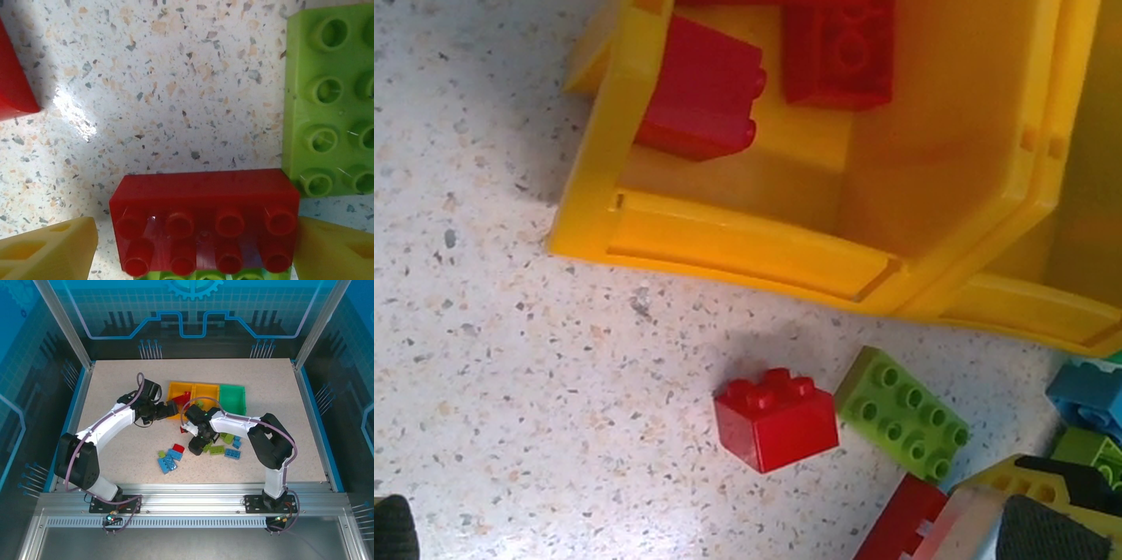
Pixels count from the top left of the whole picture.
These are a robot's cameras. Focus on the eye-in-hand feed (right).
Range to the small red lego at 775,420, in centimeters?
approx. 20.2 centimeters

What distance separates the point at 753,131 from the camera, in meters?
approx. 0.191 meters

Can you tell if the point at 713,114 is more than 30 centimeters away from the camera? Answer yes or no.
no

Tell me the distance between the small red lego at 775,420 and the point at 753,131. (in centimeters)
approx. 9.3 centimeters

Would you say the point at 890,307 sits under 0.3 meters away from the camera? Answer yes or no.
yes

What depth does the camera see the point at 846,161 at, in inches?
approx. 9.5 inches

